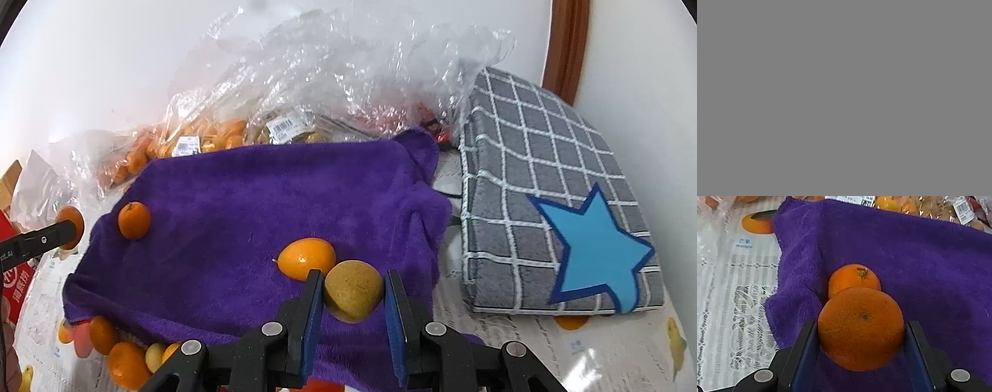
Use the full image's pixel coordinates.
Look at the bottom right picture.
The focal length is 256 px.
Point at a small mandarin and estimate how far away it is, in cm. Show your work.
Pixel: (854, 278)
Edges: (828, 284), (876, 276)
Span in pixels = √((876 - 828)² + (284 - 276)²) = 49 px
Actual span ≈ 3.8 cm
Distance = focal length × actual span / span in pixels = 256 × 3.8 / 49 = 19.9 cm
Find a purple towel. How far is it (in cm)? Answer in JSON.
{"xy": [948, 274], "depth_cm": 27.7}
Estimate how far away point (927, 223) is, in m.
0.280
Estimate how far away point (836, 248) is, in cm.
24.2
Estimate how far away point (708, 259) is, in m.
0.210
